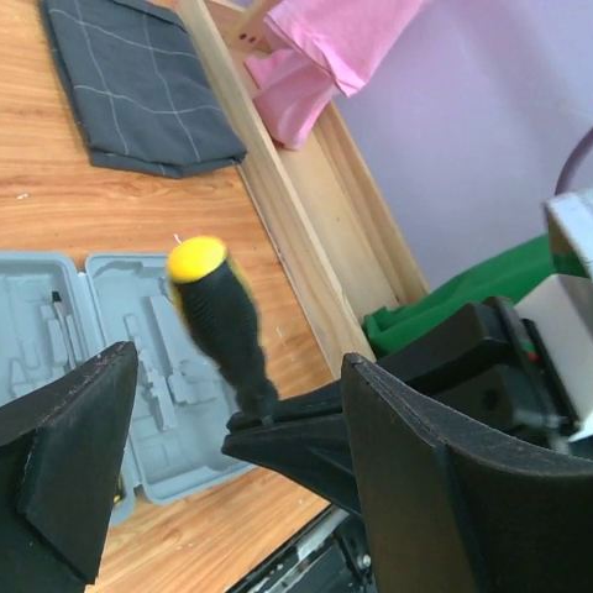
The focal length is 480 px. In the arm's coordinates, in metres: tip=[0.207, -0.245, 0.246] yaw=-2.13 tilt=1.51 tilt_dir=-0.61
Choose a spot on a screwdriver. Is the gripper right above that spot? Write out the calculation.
Screwdriver: at (211, 295)
Spot straight below the gripper: (228, 366)
Gap right in the image ≈ -0.019 m
Gap up in the image ≈ 0.009 m
Image right, in the arm's axes = (cos(yaw), sin(yaw)) = (cos(-2.13), sin(-2.13)) = (-0.531, -0.848)
Image up, in the arm's axes = (-sin(yaw), cos(yaw)) = (0.848, -0.531)
Move = gap right × image right + gap up × image up = -0.019 × (-0.531, -0.848) + 0.009 × (0.848, -0.531) = (0.018, 0.011) m
New position = tip + move = (0.207, -0.245) + (0.018, 0.011) = (0.225, -0.234) m
Distance to move = √(0.018² + 0.011²) = 0.021 m
Lined up (within 0.02 m)? 0.021 ≥ 0.02, so no
